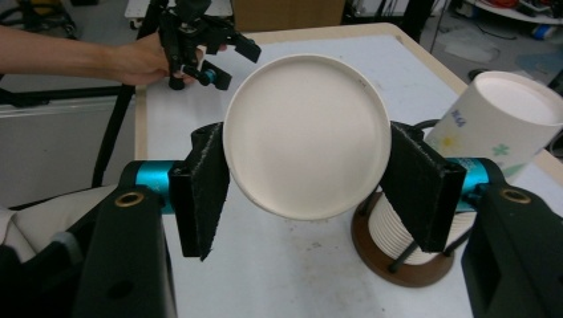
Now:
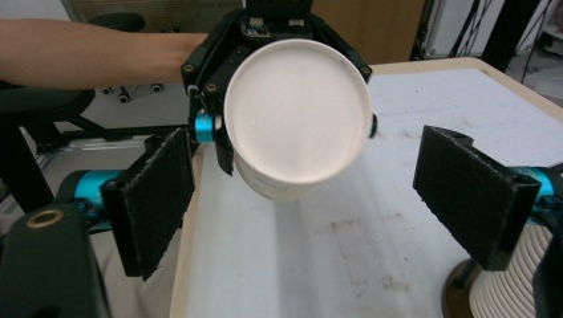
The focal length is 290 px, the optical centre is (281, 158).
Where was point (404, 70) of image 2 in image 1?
[331, 36]
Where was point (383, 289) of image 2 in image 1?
[309, 223]
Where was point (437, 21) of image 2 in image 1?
out of view
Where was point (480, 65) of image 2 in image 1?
[396, 32]
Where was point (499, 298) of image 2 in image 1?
[384, 218]
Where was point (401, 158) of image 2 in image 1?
hidden
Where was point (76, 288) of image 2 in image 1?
on the gripper
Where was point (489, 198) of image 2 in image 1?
on the gripper
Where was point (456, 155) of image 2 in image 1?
on the gripper
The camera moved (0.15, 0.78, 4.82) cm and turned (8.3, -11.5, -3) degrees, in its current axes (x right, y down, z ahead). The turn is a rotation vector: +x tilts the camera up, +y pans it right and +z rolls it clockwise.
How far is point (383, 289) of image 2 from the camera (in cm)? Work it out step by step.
Same point in image 1: (309, 223)
Lens distortion: small
Without the rotation = (309, 223) rotated by (-8.3, 11.5, 3) degrees = (368, 276)
Disparity in x = 368 - 383 = -15 px
Pixels from centre = 368 - 281 = 87 px
Depth = (focal length · move right - pixels from centre · move ahead) / disparity = (290 · 0.15 - 87 · 4.82) / (-15) = (43.5 - 419.34) / (-15) = -375.84 / (-15) = 25.1 cm
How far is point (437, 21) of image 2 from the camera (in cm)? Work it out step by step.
Same point in image 1: out of view, so can't triangulate
Estimated depth ≈ 186.9 cm
